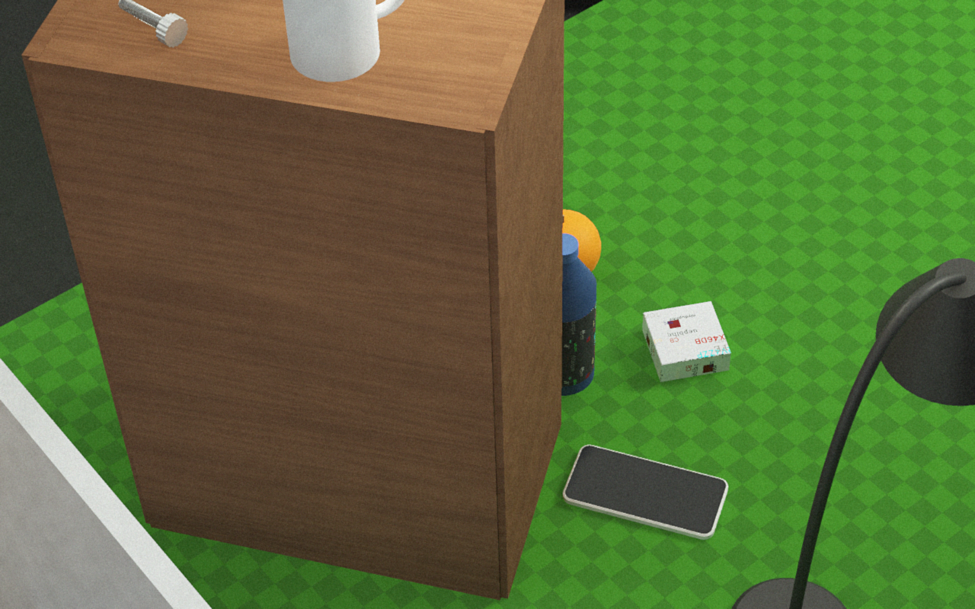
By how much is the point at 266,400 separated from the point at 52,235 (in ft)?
5.45

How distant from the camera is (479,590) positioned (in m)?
1.80

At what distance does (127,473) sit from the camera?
1923 millimetres

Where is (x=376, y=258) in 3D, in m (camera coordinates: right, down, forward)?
(-0.087, -0.036, 1.497)

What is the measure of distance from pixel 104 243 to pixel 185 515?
375 millimetres

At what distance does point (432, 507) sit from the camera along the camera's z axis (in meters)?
1.73

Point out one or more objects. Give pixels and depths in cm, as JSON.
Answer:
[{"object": "bolt", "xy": [164, 25], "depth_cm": 142.4}]

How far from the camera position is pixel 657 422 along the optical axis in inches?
76.81

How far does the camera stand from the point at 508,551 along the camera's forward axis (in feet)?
5.78

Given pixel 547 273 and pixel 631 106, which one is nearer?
pixel 547 273

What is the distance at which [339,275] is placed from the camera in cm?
152.3

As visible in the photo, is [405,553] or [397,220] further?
[405,553]

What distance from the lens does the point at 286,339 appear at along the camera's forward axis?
63.09 inches

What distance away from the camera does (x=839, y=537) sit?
1.85m

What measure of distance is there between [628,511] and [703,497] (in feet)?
0.25

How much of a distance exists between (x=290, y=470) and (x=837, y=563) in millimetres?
534

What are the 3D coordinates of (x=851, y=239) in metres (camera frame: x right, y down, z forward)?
(0.408, -0.073, 2.122)
